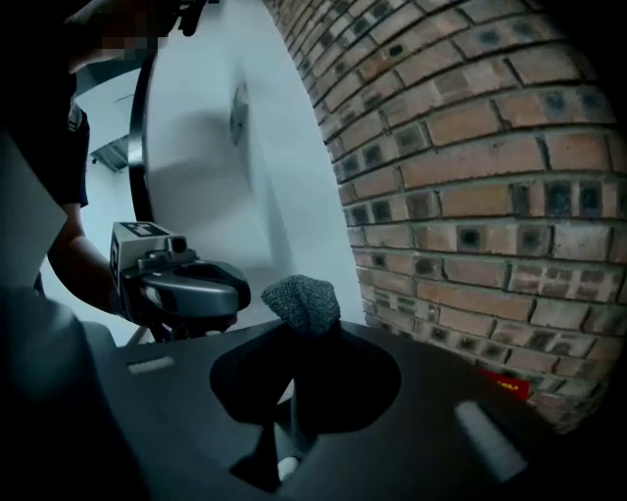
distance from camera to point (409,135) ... 194 mm
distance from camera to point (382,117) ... 215 mm
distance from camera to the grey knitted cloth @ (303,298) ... 91 mm
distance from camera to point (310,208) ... 372 mm
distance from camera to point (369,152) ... 271 mm
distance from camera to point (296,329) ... 86 mm
